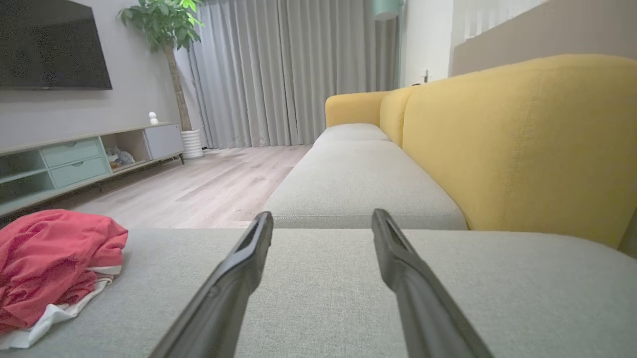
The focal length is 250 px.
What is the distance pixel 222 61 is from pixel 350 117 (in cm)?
217.4

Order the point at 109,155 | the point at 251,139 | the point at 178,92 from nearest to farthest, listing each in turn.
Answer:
1. the point at 109,155
2. the point at 178,92
3. the point at 251,139

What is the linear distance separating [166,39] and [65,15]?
1.08 meters

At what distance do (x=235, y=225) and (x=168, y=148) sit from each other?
1.94m

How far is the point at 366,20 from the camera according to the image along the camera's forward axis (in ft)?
10.26

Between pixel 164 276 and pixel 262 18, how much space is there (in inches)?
152.70

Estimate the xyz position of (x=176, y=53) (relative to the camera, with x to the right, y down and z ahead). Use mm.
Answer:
(-1928, -1989, 3263)

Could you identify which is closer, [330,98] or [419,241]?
[419,241]

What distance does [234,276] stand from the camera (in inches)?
3.05

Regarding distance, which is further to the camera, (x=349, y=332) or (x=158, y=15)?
(x=158, y=15)

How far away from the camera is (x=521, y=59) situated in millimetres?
887

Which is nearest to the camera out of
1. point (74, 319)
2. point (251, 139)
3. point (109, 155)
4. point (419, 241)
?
point (74, 319)

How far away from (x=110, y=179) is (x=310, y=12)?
311.2cm

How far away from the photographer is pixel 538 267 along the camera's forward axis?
0.33m

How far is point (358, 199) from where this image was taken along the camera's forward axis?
0.66 meters

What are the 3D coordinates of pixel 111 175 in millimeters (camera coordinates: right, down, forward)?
(-1779, -211, 2058)

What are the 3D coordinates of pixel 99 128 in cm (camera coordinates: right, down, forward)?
(-209.8, -68.9, 228.1)

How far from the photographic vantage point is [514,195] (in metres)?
0.52

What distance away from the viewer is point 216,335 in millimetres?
62

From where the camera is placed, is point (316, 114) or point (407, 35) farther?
point (316, 114)

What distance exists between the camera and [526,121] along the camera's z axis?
0.47 meters

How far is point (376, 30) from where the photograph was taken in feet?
10.37

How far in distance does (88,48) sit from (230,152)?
5.944 feet
